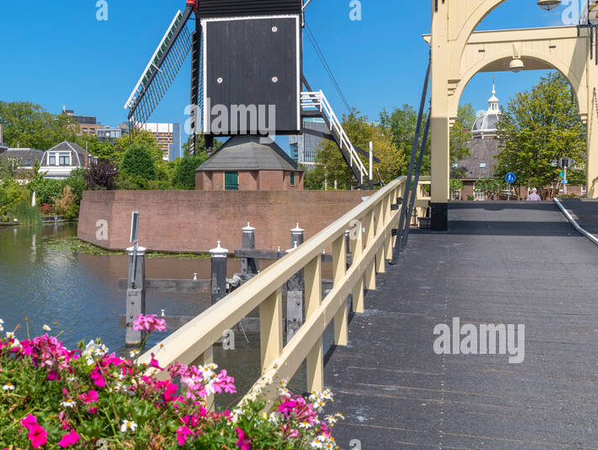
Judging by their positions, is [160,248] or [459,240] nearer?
[459,240]

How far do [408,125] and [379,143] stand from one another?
7092 mm

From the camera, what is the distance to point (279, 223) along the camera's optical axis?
31.4 m

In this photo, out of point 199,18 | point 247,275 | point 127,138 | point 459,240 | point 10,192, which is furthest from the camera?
point 127,138

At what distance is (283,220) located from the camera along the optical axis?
31.3m

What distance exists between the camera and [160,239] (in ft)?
109

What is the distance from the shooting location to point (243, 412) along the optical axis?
2206 mm

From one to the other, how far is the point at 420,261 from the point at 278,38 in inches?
1008

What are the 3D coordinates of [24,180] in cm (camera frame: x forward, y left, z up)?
(6254, 2906, 465)

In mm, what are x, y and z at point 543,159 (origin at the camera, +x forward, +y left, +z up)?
(35178, -13158, 3652)

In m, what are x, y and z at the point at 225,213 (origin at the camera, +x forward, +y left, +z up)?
(32.25, 3.91, 0.65)

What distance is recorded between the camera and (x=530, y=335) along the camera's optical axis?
214 inches

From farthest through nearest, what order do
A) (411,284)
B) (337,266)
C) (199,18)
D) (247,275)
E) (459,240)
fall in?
1. (199,18)
2. (247,275)
3. (459,240)
4. (411,284)
5. (337,266)

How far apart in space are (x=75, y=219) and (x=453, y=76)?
4768 centimetres

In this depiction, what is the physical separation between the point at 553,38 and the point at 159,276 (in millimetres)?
18482

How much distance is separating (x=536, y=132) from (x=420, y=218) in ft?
78.8

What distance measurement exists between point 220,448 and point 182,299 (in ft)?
68.0

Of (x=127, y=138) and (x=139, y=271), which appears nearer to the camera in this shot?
(x=139, y=271)

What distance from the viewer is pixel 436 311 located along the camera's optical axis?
6180 mm

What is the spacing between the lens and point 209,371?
225 centimetres

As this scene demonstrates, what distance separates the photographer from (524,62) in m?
19.0

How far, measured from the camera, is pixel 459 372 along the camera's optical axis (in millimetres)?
4580

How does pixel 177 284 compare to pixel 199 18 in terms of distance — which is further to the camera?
pixel 199 18
